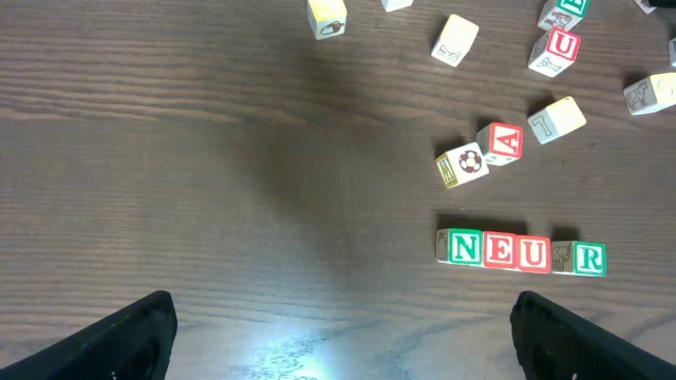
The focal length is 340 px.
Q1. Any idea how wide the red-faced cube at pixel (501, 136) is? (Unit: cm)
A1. 4 cm

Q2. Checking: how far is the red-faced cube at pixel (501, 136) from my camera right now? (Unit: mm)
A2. 306 mm

